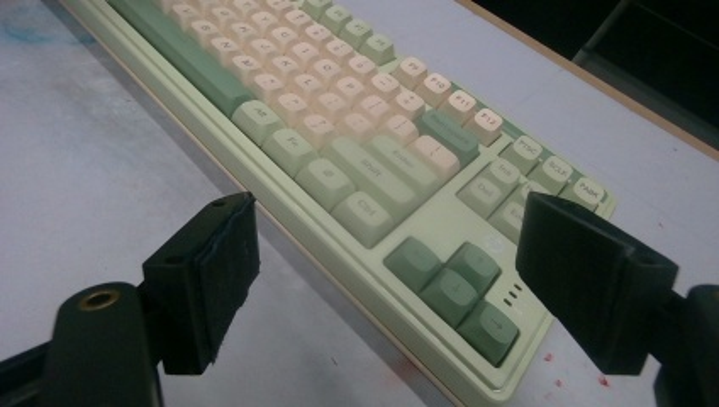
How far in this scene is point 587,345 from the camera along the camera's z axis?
0.243 feet

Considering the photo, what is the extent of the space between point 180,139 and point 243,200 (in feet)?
0.397

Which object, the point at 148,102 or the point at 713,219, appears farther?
the point at 713,219

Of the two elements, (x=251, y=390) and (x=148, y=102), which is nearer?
(x=251, y=390)

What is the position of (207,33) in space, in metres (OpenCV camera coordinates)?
(-0.084, -0.095, 0.204)

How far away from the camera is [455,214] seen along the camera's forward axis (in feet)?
0.572

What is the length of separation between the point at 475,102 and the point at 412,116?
0.042m

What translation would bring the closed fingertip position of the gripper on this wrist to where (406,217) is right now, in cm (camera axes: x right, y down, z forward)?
(1.2, 0.0, 5.3)

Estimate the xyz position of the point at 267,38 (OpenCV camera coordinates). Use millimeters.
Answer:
(-56, -100, 222)

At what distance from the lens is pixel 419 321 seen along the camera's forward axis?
0.139 m

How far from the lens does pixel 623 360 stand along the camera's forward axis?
0.069 metres

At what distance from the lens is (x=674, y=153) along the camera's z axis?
0.339m

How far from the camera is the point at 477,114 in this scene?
8.27 inches

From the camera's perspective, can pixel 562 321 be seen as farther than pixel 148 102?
No

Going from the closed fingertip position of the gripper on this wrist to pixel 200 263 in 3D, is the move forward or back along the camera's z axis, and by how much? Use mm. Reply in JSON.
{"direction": "back", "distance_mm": 45}

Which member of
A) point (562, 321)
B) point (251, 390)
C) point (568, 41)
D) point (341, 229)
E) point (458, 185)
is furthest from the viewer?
point (568, 41)

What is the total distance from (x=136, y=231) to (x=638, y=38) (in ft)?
5.548

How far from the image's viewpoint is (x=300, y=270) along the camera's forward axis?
161 mm

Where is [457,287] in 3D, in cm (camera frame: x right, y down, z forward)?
(3.8, 3.2, 14.2)

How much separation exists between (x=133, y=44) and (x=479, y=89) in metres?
0.254

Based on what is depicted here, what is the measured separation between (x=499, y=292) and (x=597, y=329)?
3.31 inches

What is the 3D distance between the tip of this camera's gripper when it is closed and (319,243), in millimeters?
49

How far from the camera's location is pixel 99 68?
0.206 metres

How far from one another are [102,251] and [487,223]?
16.5cm

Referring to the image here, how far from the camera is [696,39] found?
47.74 inches

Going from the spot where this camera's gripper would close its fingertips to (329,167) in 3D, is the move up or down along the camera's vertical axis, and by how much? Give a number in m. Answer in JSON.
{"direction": "up", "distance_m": 0.023}

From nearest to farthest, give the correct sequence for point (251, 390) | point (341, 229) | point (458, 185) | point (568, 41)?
1. point (251, 390)
2. point (341, 229)
3. point (458, 185)
4. point (568, 41)
